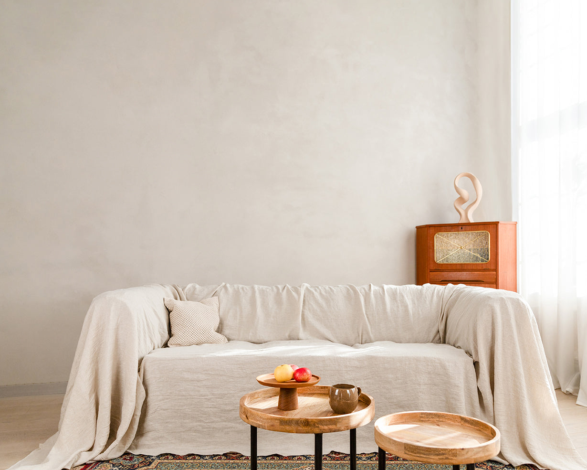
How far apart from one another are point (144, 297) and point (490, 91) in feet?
10.8

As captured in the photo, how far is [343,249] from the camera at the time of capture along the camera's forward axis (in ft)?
12.4

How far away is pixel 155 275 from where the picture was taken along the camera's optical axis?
3508mm

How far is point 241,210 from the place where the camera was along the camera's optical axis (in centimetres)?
364

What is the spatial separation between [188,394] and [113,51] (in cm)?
267

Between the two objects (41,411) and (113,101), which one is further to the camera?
(113,101)

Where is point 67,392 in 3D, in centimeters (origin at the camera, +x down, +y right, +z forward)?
(76, -108, 222)

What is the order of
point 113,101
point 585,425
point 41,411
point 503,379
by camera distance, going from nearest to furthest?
point 503,379 < point 585,425 < point 41,411 < point 113,101

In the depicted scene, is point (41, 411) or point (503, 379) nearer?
point (503, 379)

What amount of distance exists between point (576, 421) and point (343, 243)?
1966 mm

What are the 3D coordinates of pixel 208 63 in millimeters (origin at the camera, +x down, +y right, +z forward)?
(-1345, -667, 3671)

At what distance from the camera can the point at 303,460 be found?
209 centimetres

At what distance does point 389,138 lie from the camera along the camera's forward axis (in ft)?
12.8

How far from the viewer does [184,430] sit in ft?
7.30

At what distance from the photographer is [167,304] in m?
2.80

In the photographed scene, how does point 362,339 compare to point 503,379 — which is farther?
point 362,339

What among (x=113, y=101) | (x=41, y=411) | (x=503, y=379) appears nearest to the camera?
(x=503, y=379)

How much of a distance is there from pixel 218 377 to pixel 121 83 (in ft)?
7.99

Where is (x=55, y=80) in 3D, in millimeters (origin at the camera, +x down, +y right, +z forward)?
(-1140, -1757, 3481)

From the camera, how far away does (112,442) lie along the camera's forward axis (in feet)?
7.34

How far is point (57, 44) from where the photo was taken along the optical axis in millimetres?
3492

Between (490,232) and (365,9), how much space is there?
6.97 feet

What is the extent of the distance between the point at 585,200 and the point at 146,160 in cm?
312
